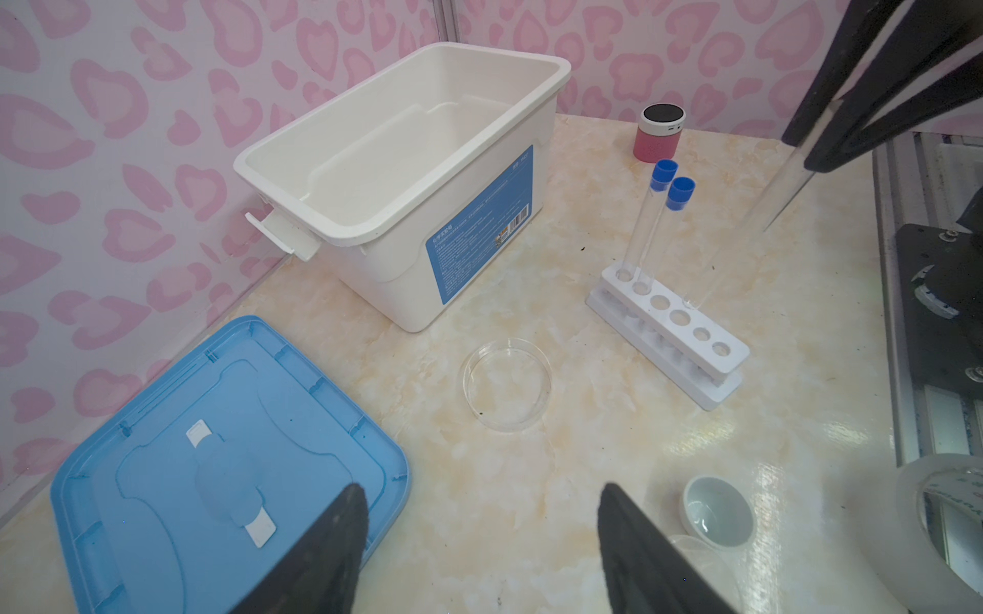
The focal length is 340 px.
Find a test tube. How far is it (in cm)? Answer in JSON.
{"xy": [663, 171], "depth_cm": 25.9}
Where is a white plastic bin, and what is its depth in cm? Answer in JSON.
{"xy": [370, 162], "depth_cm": 47.5}
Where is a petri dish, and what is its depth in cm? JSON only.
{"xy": [507, 376], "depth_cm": 36.4}
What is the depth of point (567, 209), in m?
0.503
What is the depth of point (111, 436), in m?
0.386
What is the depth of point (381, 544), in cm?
29.2
